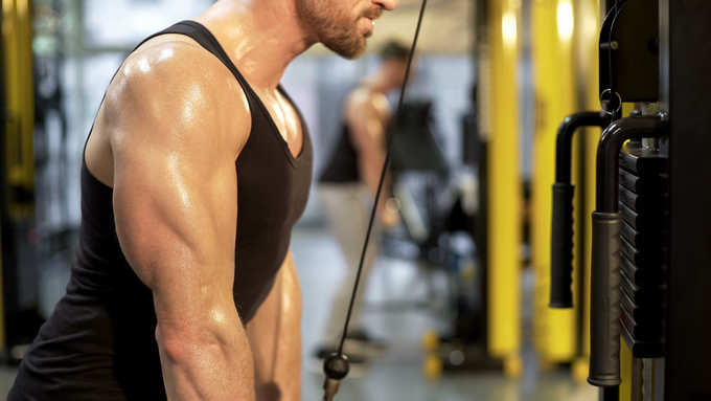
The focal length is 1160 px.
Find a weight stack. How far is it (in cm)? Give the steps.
Pixel: (644, 248)
Endpoints: (638, 141), (644, 357)
Apparent span = √((644 − 638)² + (357 − 141)²) = 216 px
Real span ≈ 32.8 cm
Distance = focal length × real span ÷ apparent span = 1160 × 32.8 ÷ 216 = 176.1 cm
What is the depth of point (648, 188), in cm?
176.8
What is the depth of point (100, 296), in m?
2.081
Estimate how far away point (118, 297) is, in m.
2.077
